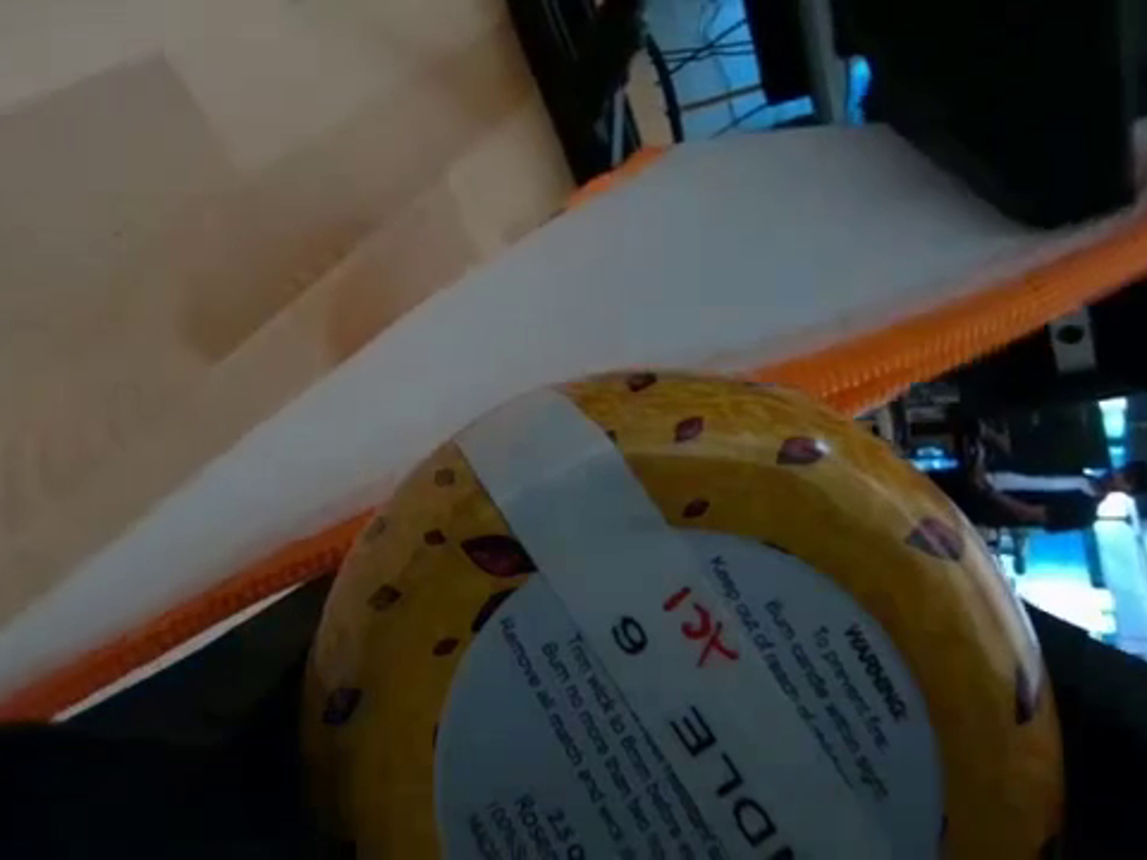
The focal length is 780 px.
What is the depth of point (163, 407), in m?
0.232
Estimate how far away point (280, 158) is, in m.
0.278
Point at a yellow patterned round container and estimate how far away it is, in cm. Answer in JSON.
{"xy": [677, 653], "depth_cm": 5.7}
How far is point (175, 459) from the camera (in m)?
0.234
